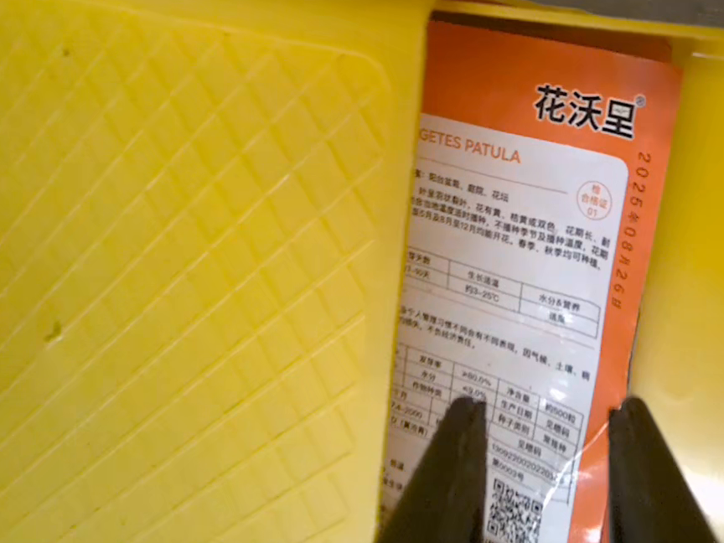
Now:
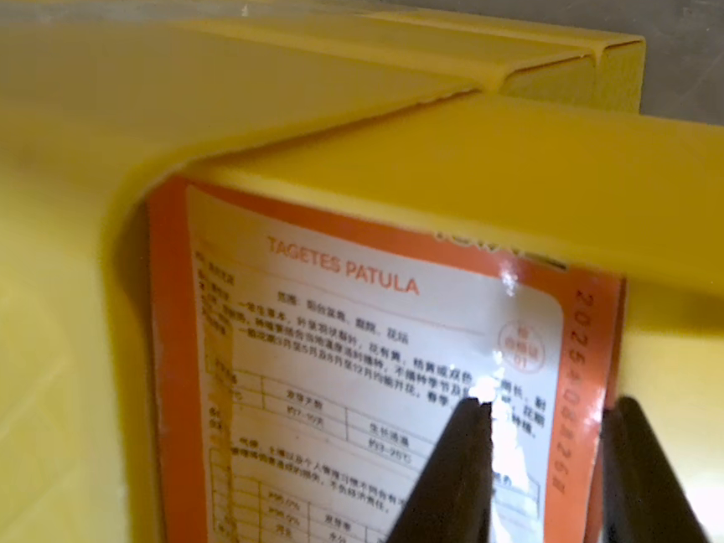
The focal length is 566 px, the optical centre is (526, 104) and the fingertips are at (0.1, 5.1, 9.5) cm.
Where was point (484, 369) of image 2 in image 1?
[564, 219]
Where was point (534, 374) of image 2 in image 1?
[602, 220]
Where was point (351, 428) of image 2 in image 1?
[451, 277]
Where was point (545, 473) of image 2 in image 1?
[606, 297]
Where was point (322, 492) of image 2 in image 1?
[420, 336]
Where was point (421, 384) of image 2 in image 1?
[514, 233]
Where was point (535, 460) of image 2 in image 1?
[598, 288]
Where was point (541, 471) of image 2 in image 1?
[603, 296]
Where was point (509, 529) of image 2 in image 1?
[573, 348]
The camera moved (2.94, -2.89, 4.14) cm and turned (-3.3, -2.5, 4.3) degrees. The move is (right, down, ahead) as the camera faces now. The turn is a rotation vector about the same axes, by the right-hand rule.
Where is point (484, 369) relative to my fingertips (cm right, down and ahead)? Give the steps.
Same point in image 1: (564, 219)
Lens distortion: small
Without the rotation = (564, 219) rotated by (3.3, 2.5, -4.3) degrees = (596, 182)
Parallax in y = 182 - 369 = -187 px
Pixels from centre = 182 - 104 = 78 px
Depth = (focal length · move down - pixels from centre · move ahead) / parallax = (566 · (-2.89) - 78 · 4.14) / (-187) = (-1635.74 - 322.92) / (-187) = -1958.66 / (-187) = 10.5 cm
Right of the camera ≈ -0.8 cm
Down from the camera ≈ 4.6 cm
Offset = (right, down, depth) - fingertips = (-0.8, 4.6, 10.5) - (0.1, 5.1, 9.5) = (-0.9, -0.5, 1.0) cm
Would the fingertips close on that exact spot? maybe
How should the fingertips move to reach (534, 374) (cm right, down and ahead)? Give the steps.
Same point in image 1: (602, 220)
Lens distortion: small
Without the rotation = (602, 220) rotated by (3.3, 2.5, -4.3) degrees = (634, 180)
Parallax in y = 180 - 374 = -194 px
Pixels from centre = 180 - 104 = 76 px
Depth = (focal length · move down - pixels from centre · move ahead) / parallax = (566 · (-2.89) - 76 · 4.14) / (-194) = (-1635.74 - 314.64) / (-194) = -1950.38 / (-194) = 10.1 cm
Right of the camera ≈ 0.1 cm
Down from the camera ≈ 4.5 cm
Offset = (right, down, depth) - fingertips = (0.1, 4.5, 10.1) - (0.1, 5.1, 9.5) = (0.0, -0.6, 0.6) cm
Would the fingertips close on that exact spot? maybe
